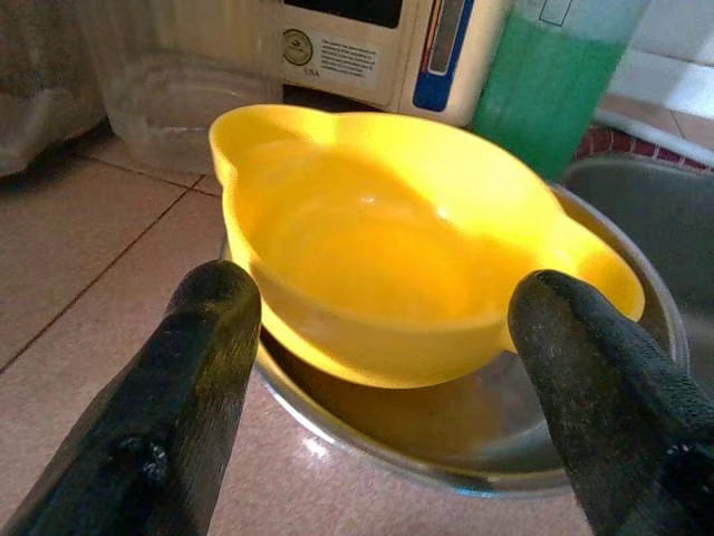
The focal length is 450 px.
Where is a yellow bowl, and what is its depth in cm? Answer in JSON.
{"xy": [385, 231], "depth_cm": 19.3}
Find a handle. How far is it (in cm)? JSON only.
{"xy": [142, 434], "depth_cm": 5.6}
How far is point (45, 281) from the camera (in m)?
0.17
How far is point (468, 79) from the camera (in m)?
0.24
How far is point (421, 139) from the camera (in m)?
0.18
